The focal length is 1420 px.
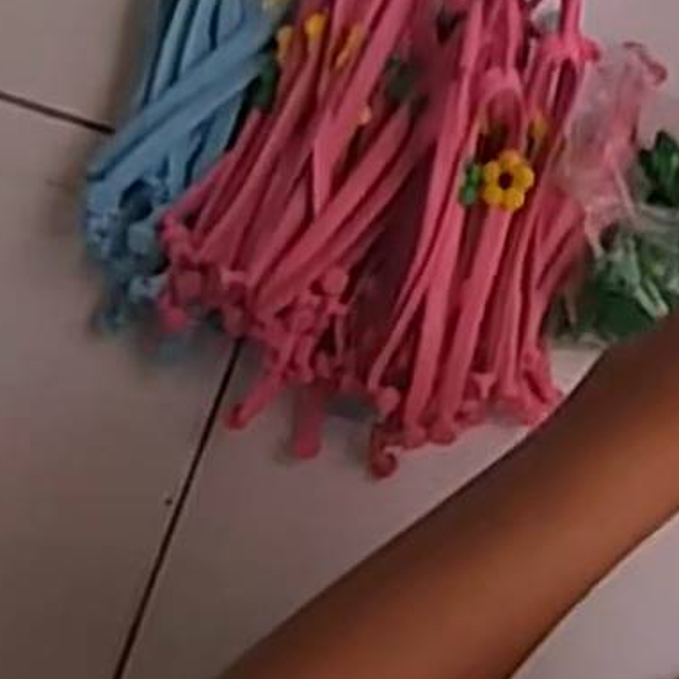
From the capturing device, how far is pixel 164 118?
66.3cm

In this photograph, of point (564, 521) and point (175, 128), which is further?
point (175, 128)

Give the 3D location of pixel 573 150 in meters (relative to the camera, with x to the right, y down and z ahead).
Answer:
(0.104, -0.084, 0.630)

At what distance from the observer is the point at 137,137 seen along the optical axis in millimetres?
664

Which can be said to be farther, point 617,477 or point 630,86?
point 630,86

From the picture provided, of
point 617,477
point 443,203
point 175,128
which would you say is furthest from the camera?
point 175,128

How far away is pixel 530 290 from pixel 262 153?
13.2 cm

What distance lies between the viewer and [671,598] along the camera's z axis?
0.628 meters

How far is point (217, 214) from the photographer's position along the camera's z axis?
64.1 cm

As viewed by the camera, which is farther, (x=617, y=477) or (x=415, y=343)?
(x=415, y=343)

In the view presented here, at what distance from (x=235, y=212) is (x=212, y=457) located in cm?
12.3

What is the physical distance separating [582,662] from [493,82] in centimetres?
26.0

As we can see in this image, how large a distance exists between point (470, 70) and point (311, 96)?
7.5 cm

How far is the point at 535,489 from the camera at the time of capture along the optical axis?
32.3 centimetres

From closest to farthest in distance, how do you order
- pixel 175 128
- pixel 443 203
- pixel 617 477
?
pixel 617 477
pixel 443 203
pixel 175 128

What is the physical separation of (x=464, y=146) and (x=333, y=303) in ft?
0.309

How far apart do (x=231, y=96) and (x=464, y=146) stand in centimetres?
12.5

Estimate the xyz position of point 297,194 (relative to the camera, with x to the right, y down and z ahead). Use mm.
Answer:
(-18, -63, 626)

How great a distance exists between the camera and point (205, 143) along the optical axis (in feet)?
2.166

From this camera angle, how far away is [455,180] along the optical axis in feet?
1.948

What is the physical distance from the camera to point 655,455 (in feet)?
1.029

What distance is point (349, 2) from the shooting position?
602 mm

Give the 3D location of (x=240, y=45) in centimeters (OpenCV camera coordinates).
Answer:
(-4.4, -13.3, 66.1)
